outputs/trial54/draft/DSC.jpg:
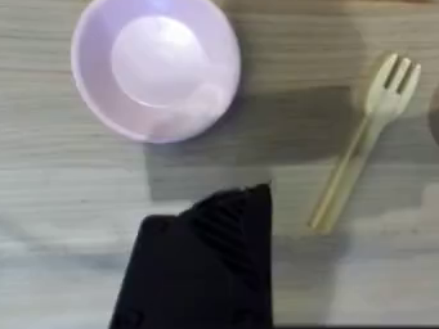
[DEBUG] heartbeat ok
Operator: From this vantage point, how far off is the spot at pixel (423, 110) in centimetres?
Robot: 26.1
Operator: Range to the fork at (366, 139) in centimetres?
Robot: 26.5
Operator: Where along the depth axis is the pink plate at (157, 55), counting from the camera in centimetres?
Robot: 23.6
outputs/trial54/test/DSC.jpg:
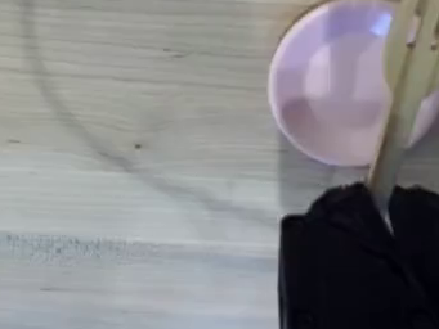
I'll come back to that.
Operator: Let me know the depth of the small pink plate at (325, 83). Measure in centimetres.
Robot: 21.5
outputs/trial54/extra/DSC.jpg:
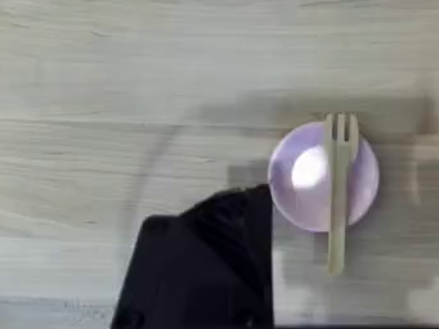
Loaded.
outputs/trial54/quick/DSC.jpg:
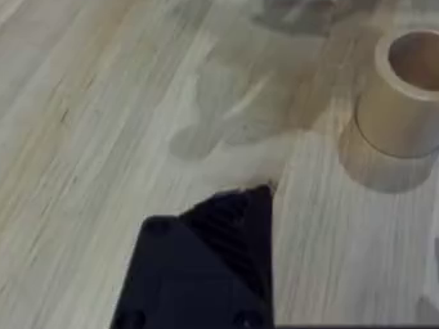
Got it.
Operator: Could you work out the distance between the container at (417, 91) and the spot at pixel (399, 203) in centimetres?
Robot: 6.8
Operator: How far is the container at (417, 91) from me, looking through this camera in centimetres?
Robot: 23.6
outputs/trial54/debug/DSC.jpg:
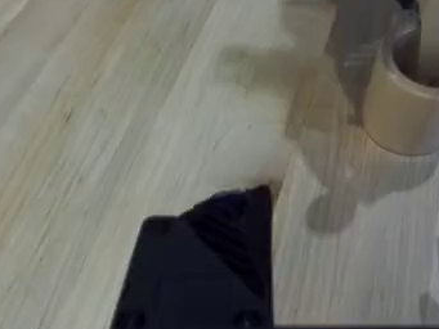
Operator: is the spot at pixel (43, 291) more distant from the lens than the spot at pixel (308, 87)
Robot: no
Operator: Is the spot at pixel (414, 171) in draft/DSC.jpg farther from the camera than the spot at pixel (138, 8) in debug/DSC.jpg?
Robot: no
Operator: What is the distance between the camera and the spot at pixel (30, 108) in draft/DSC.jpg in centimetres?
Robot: 24.5
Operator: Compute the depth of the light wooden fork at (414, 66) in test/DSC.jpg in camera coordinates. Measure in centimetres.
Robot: 17.7
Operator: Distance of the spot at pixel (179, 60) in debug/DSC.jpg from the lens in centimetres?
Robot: 33.5
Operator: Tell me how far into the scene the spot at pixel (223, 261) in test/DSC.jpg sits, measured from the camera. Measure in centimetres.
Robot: 27.9
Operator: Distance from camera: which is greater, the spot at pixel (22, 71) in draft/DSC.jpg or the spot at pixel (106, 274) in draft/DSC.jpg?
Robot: spot at pixel (106, 274) in draft/DSC.jpg
